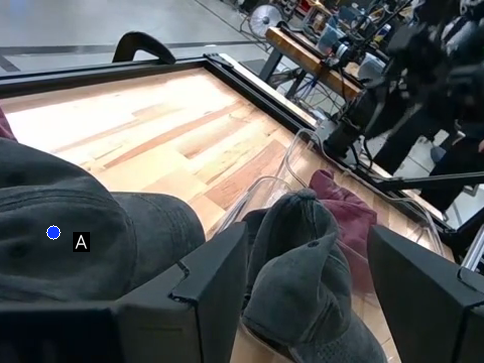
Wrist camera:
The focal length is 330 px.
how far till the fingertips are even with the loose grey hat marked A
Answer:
11.7 cm
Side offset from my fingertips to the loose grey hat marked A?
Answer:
18.4 cm to the left
